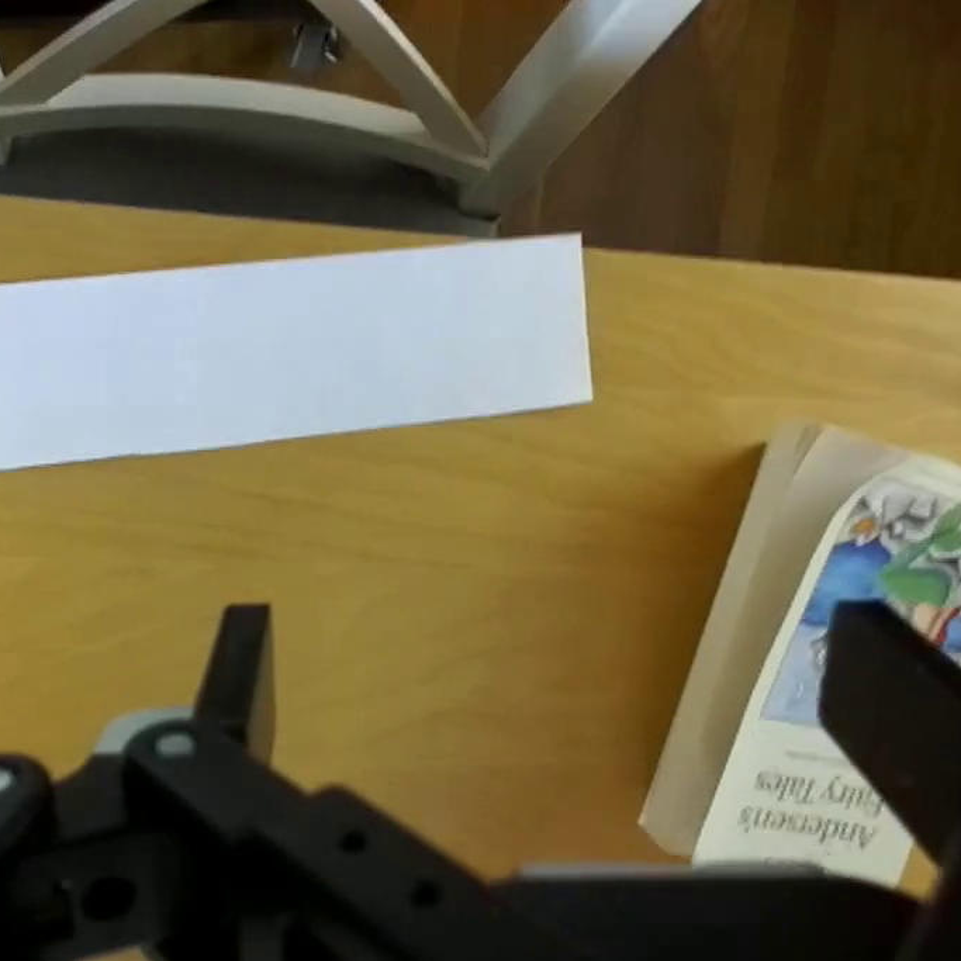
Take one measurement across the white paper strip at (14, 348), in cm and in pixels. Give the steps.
Actual size ≈ 7.4 cm
Opposite edges: (9, 284), (25, 467)
Size in pixels = sqrt((25 - 9)^2 + (467 - 284)^2) = 184 px
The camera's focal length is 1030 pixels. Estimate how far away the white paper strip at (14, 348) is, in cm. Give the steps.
Distance from the camera = focal length * actual size / size in pixels = 1030 * 7.4 / 184 = 41.4 cm
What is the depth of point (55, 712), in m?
0.448
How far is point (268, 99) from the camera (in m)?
0.607
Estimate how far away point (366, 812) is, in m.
0.096
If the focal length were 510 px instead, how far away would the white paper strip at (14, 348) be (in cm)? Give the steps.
Distance from the camera = focal length * actual size / size in pixels = 510 * 7.4 / 184 = 20.5 cm
